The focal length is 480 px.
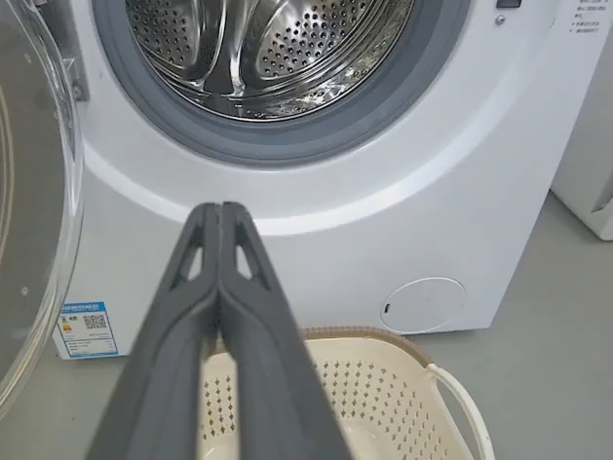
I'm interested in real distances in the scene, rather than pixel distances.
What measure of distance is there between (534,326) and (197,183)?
56.2 centimetres

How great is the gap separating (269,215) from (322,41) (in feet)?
1.16

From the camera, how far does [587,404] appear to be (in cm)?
67.9

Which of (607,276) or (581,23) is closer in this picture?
(581,23)

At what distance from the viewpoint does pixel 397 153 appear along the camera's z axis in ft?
1.73

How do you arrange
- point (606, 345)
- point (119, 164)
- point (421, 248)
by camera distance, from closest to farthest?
point (119, 164), point (421, 248), point (606, 345)

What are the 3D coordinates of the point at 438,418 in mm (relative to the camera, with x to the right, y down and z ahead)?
(126, 185, 508)

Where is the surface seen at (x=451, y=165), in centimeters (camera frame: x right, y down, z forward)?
(15.1, -7.0, 52.9)

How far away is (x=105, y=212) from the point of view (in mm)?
484

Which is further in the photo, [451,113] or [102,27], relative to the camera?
[451,113]

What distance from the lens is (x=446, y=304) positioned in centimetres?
67.7

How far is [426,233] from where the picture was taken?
0.58m

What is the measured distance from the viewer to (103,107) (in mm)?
431

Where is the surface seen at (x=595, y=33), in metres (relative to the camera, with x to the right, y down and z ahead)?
(0.265, -0.182, 0.460)

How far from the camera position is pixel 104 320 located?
589 mm

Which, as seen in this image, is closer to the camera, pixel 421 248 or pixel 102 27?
pixel 102 27

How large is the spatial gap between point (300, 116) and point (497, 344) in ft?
1.51

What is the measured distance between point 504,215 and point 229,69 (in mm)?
498

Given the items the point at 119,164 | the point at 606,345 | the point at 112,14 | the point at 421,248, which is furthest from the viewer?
the point at 606,345

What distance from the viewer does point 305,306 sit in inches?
24.68

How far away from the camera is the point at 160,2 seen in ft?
2.27

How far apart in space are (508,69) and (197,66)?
504mm

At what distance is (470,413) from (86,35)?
1.587ft
